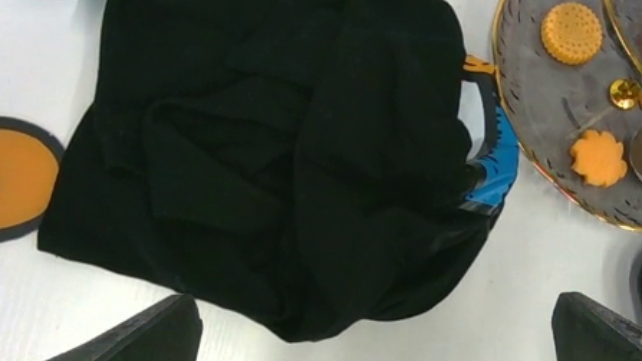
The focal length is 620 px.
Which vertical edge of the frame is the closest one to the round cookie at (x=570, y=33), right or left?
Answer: right
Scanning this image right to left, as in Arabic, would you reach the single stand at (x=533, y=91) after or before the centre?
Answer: before
